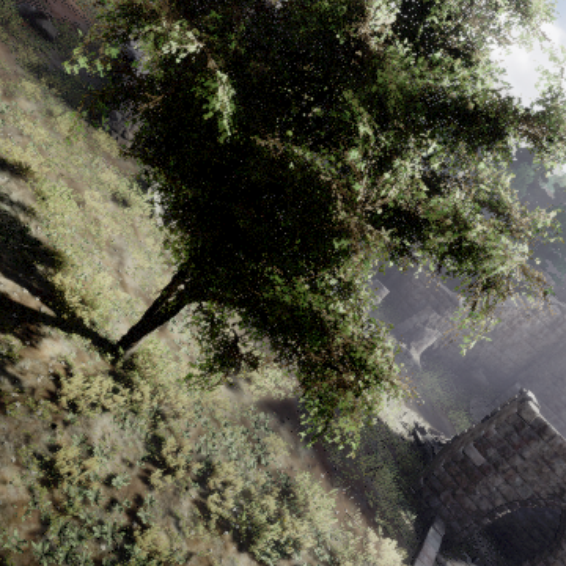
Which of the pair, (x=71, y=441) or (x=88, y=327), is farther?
(x=88, y=327)

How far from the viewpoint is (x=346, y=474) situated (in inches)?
554

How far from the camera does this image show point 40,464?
792 centimetres

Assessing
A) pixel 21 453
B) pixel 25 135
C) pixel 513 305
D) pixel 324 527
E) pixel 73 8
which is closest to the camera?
pixel 21 453

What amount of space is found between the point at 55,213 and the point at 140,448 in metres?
7.19

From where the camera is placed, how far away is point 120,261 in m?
14.5

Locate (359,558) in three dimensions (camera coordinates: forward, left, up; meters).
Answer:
(11.84, -1.88, -6.85)

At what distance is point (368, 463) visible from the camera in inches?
603

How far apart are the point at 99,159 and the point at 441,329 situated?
21.2m

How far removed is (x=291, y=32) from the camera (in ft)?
29.6

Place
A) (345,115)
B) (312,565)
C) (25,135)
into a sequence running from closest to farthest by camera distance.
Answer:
(345,115), (312,565), (25,135)

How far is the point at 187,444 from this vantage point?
11288mm

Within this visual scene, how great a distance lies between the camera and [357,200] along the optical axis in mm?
6548

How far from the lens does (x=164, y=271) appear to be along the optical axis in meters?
16.2

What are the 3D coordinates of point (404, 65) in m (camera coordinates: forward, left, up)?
(7.43, -1.57, 2.82)

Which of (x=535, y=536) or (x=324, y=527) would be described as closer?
(x=324, y=527)

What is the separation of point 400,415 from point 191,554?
15.2 m

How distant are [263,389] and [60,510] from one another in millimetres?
7451

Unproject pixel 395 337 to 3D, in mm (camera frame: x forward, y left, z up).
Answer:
(29616, -6338, -3312)

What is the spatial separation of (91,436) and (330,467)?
7.34 meters

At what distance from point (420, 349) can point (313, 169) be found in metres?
25.5

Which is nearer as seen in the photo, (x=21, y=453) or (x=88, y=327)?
(x=21, y=453)

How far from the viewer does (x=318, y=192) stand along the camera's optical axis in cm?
651
